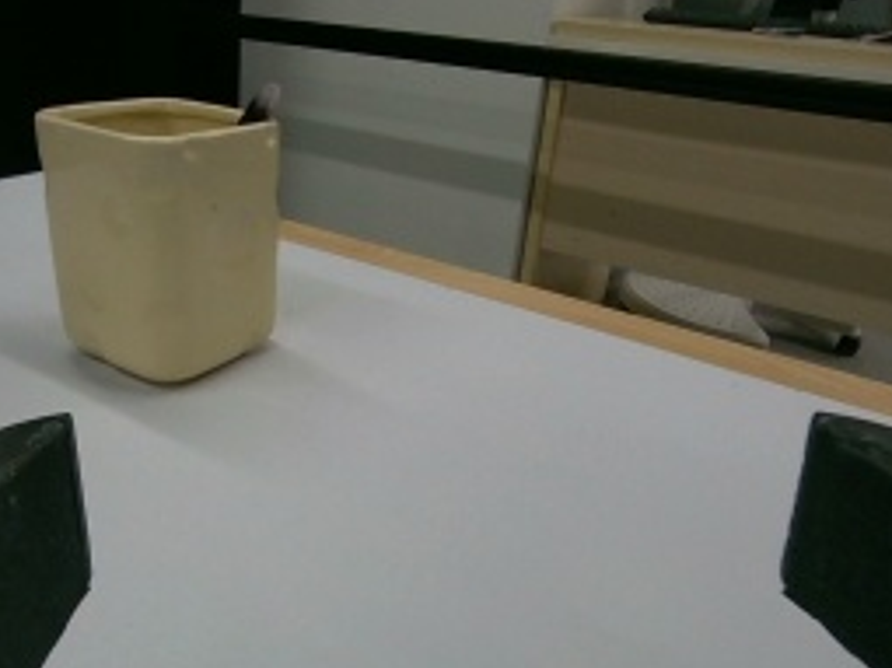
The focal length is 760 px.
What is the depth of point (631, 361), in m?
0.394
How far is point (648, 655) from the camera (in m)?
0.219
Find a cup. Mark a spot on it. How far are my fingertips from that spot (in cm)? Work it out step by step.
Where the fingertips would meet: at (429, 439), depth ≈ 11.2 cm
Cup: at (162, 173), depth ≈ 28.8 cm
Forward = object depth - fingertip depth = 28.8 - 11.2 = 17.6 cm
Right of the fingertips ≈ -8.7 cm
Down from the fingertips ≈ -9.1 cm
Total distance = √(forward² + right² + down²) = √(17.6² + (-8.7)² + (-9.1)²) = 21.6 cm
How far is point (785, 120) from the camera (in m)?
1.225
